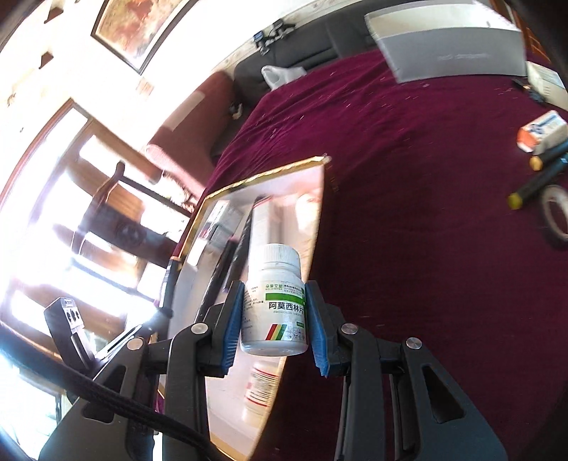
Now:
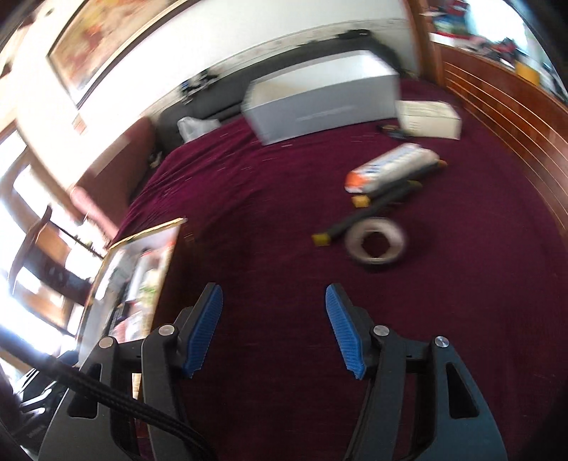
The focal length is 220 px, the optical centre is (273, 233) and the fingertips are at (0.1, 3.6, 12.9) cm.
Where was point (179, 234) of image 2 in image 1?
[324, 176]
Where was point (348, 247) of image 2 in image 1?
[546, 216]
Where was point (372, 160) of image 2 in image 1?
[535, 119]
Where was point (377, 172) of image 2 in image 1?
[541, 133]
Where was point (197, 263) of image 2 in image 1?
[346, 218]
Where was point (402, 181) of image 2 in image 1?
out of view
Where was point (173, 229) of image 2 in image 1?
[312, 170]
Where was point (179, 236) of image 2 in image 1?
[325, 179]
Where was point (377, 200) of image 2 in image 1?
[550, 165]
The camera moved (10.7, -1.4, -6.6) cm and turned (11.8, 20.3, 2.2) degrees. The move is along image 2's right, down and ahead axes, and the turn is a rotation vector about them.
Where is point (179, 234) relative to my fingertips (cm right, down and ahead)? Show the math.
Match in image 1: (324, 176)
Lens distortion: too large to triangulate
Depth by eye ≈ 29.6 cm
Right of the camera ≈ -13.6 cm
Down from the camera ≈ 0.2 cm
From the fingertips = (right, down, depth) - fingertips = (-13.6, 0.2, 29.6) - (0.1, 3.6, 12.9) = (-13.7, -3.4, 16.7) cm
Would closing now pinch that exact spot? no
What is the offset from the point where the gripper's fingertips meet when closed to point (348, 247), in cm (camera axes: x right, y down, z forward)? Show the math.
Match in image 1: (546, 216)
Lens distortion: too large to triangulate
Depth by eye ≈ 20.6 cm
Right of the camera ≈ 7.4 cm
Down from the camera ≈ 1.4 cm
From the fingertips = (right, down, depth) - fingertips = (7.4, 1.4, 20.6) - (0.1, 3.6, 12.9) = (7.3, -2.2, 7.7) cm
Would closing now pinch that exact spot? no
